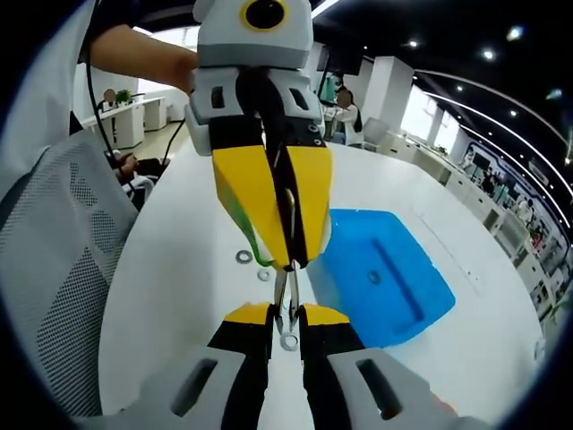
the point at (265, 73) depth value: 9.8 cm
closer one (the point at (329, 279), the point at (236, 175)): The point at (236, 175)
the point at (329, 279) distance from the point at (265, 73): 21.1 cm
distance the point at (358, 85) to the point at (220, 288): 490.8 cm
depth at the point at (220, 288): 17.3 cm
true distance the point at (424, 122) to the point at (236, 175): 599.4 cm
